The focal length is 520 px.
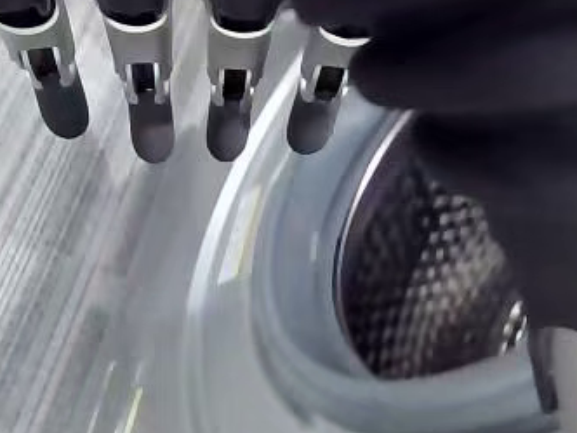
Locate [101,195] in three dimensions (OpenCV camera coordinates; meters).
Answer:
(-0.226, -0.025, 0.619)

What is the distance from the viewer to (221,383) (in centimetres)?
36.9

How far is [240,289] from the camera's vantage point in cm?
42.4

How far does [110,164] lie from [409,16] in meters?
0.624

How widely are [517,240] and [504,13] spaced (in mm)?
31

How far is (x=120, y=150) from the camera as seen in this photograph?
648 mm

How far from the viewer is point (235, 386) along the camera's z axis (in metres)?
0.353

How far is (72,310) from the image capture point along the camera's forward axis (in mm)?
566

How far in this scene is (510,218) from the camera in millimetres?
70

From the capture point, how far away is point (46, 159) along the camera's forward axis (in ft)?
1.948

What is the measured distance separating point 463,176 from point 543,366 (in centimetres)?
3.8

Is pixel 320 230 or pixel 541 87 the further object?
pixel 320 230

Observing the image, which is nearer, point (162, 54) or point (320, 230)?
point (162, 54)

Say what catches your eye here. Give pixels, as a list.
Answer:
- open drum (428,254)

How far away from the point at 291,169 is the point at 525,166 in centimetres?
39.3

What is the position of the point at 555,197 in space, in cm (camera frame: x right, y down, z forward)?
(3.1, -0.2, 6.3)

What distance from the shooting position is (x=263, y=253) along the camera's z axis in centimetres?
42.6
